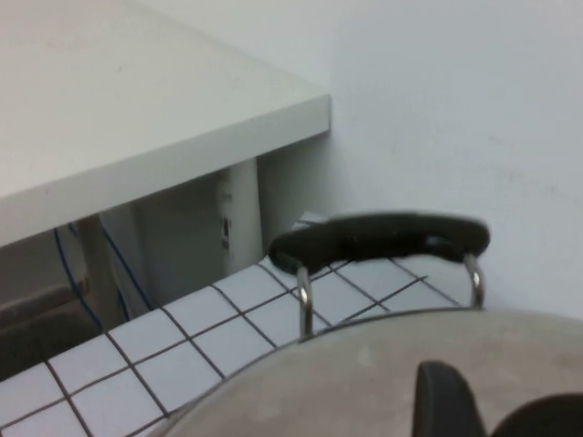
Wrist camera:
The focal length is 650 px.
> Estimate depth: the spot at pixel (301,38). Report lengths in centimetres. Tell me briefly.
It's about 52.3 cm away.
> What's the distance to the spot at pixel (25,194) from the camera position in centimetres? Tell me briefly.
I'd estimate 41.6 cm.
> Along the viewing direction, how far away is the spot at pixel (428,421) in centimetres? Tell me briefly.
9.4 cm from the camera.
